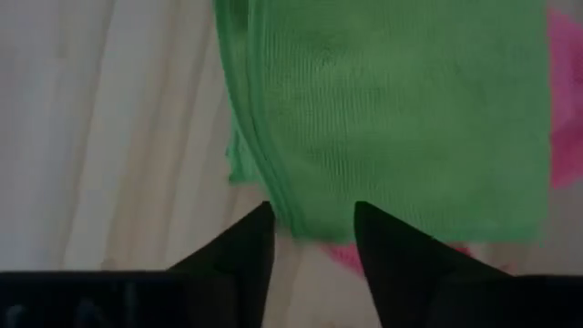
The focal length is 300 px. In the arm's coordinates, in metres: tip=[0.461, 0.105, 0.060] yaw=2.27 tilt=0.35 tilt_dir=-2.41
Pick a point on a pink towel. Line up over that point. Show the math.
Pink towel: pixel (566, 32)
Spot straight below the gripper: (313, 200)
Offset right in the picture ≈ 0.138 m
Offset up in the picture ≈ 0.092 m
Picture right, in the arm's axes = (cos(yaw), sin(yaw)) = (cos(2.27), sin(2.27)) = (-0.644, 0.765)
Picture up, in the arm's axes = (-sin(yaw), cos(yaw)) = (-0.765, -0.644)
Move = offset right × picture right + offset up × picture up = 0.138 × (-0.644, 0.765) + 0.092 × (-0.765, -0.644) = (-0.159, 0.046) m
New position = tip + move = (0.461, 0.105) + (-0.159, 0.046) = (0.302, 0.151) m
Distance to move = √((-0.159)² + 0.046²) = 0.166 m
Already lined up (within 0.02 m)? 0.166 ≥ 0.02, so no
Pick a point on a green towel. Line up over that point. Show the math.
Green towel: pixel (389, 94)
Spot straight below the gripper: (313, 200)
Offset right in the picture ≈ 0.042 m
Offset up in the picture ≈ 0.059 m
Picture right, in the arm's axes = (cos(yaw), sin(yaw)) = (cos(2.27), sin(2.27)) = (-0.644, 0.765)
Picture up, in the arm's axes = (-sin(yaw), cos(yaw)) = (-0.765, -0.644)
Move = offset right × picture right + offset up × picture up = 0.042 × (-0.644, 0.765) + 0.059 × (-0.765, -0.644) = (-0.072, -0.006) m
New position = tip + move = (0.461, 0.105) + (-0.072, -0.006) = (0.389, 0.099) m
Distance to move = √((-0.072)² + (-0.006)²) = 0.072 m
Already lined up (within 0.02 m)? 0.072 ≥ 0.02, so no
